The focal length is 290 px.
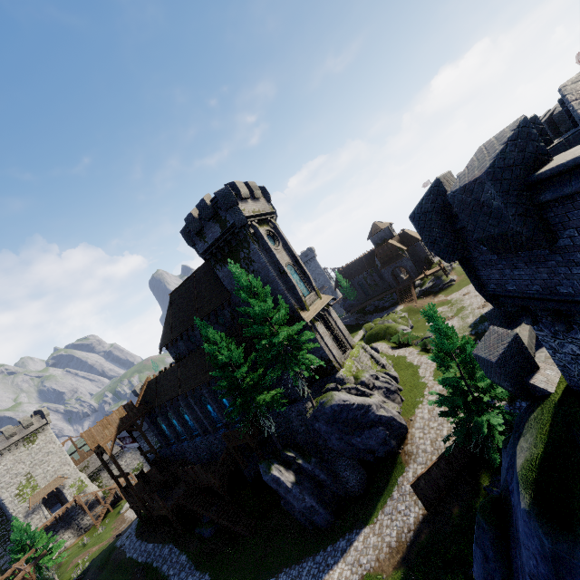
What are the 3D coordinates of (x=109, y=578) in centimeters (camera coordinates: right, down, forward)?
(-1943, 3103, 3117)

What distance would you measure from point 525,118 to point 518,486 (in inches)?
364

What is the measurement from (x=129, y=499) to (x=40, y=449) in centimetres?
3357

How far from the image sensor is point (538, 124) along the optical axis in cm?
805

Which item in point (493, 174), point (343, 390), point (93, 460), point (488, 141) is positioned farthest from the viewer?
point (93, 460)

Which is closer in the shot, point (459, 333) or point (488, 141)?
point (488, 141)

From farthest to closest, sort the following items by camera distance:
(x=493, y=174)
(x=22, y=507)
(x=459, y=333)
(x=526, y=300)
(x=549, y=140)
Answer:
(x=22, y=507)
(x=459, y=333)
(x=549, y=140)
(x=526, y=300)
(x=493, y=174)

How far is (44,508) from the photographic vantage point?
49812mm

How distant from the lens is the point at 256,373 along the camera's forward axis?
2417 cm

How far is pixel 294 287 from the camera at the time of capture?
27734 mm

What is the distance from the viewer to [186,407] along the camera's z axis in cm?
3447

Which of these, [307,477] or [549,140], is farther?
[307,477]

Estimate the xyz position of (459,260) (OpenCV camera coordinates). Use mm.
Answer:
(4976, -862, 8492)

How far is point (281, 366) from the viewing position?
69.1ft

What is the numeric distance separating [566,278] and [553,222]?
1.27 metres

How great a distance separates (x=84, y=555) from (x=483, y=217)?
63618mm

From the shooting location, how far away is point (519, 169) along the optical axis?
208 inches

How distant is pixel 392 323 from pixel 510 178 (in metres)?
39.8

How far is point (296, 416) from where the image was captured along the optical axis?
86.8 ft

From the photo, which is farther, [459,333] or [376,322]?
[376,322]

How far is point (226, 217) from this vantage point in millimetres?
26734

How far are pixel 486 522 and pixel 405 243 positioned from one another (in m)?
55.3

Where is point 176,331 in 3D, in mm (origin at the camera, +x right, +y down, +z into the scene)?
(-14106, 5114, 35969)
